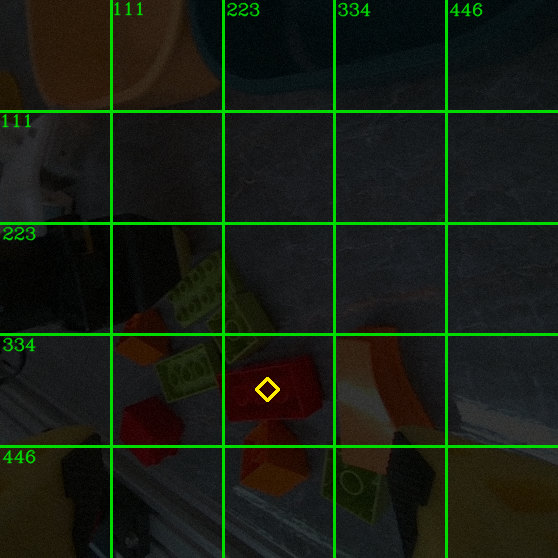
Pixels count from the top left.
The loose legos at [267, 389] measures 34 mm across.
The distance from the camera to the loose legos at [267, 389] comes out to 266 mm.
